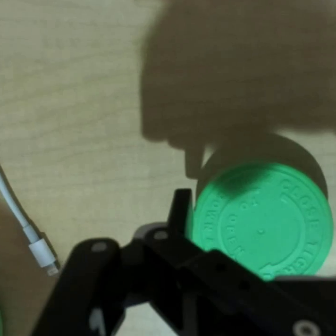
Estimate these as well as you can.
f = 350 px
- distance from the spot at (x=20, y=117) to the lid at (x=263, y=224)? Answer in a sentence.
- In the real scene, the spot at (x=20, y=117) and the lid at (x=263, y=224) are separated by 143 mm, point to point.
- How far apart are the spot at (x=145, y=314) and the spot at (x=47, y=259) in real space, point to point? Answer in a sentence.
- The segment joining the spot at (x=145, y=314) and the spot at (x=47, y=259) has a length of 64 mm.
- Please tell me the depth of the lid at (x=263, y=224) as seen from the camera. Answer in a sentence.
- Relative to the camera, the lid at (x=263, y=224) sits at a depth of 164 mm.
- depth of the spot at (x=305, y=178)
Answer in a sentence.
- The spot at (x=305, y=178) has a depth from the camera of 156 mm.
- Nearer to camera: the spot at (x=302, y=42), or the spot at (x=47, y=259)? Answer in a sentence.
- When the spot at (x=302, y=42) and the spot at (x=47, y=259) are compared by distance to the camera, the closer is the spot at (x=302, y=42).
- Give me the depth of the spot at (x=20, y=117). Answer in a sentence.
- Along the camera's viewing axis, the spot at (x=20, y=117) is 204 mm out.
- What's the camera's distance to the spot at (x=145, y=314)? Answer in a sentence.
- The spot at (x=145, y=314) has a depth from the camera of 211 mm.
